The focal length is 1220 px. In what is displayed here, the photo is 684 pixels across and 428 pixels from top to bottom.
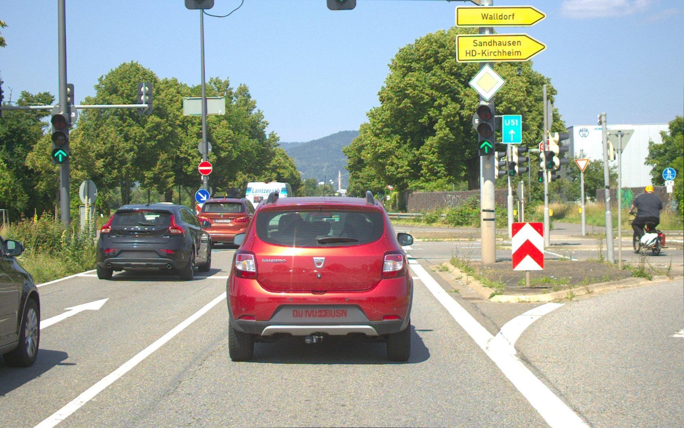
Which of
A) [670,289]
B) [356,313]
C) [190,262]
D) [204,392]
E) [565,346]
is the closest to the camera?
[204,392]

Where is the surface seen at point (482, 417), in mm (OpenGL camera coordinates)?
(1010, -1463, -8663)

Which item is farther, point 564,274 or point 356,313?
point 564,274

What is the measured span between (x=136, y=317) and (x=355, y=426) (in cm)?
786

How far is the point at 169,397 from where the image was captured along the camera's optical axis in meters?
9.47

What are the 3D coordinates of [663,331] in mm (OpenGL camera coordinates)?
(3752, -1401, -14149)

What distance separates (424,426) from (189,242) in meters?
14.2

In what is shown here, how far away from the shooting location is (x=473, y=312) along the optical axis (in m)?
16.4

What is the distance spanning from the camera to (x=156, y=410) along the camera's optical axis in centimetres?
892

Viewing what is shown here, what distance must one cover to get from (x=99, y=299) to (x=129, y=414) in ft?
32.3

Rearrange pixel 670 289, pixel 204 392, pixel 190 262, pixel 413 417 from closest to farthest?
pixel 413 417 → pixel 204 392 → pixel 670 289 → pixel 190 262

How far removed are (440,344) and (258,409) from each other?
4446mm

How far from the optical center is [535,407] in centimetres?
892

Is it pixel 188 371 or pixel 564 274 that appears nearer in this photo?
pixel 188 371

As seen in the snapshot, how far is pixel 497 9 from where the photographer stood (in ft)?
88.5

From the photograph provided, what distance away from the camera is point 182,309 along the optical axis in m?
16.8

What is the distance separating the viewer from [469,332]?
1402cm

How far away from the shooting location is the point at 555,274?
2307cm

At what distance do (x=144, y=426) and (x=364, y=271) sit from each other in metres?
3.00

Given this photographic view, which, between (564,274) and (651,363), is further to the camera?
(564,274)

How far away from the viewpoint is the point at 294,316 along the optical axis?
10275 mm

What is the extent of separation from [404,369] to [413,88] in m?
68.0

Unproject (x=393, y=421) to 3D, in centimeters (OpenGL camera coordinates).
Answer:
(37, -145, -845)
